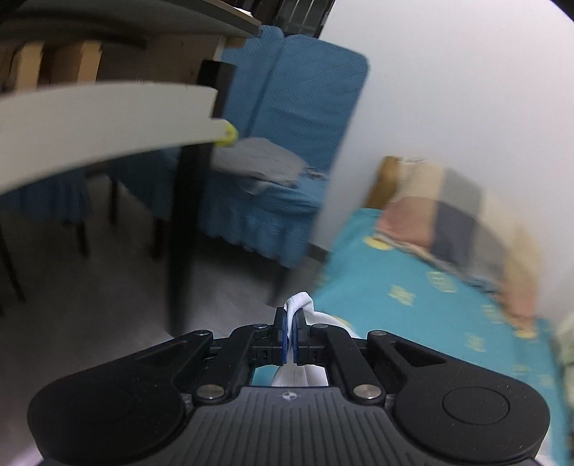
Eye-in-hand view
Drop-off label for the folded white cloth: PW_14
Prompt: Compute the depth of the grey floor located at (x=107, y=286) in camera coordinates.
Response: Estimated at 0.693m.

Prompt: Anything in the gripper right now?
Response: Yes, it's pinching a piece of white fabric between its black fingers.

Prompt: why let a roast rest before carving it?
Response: Resting lets the juices settle back into the meat, so less runs out when you cut it.

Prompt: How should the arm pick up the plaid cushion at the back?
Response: Pinch a good fold of its fabric and lift slowly so it doesn't slip out.

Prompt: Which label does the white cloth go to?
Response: The white cloth goes to PW_14.

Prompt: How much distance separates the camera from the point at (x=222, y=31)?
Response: The depth is 0.308m.

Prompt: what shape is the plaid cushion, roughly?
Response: Roughly rectangular, with soft corners

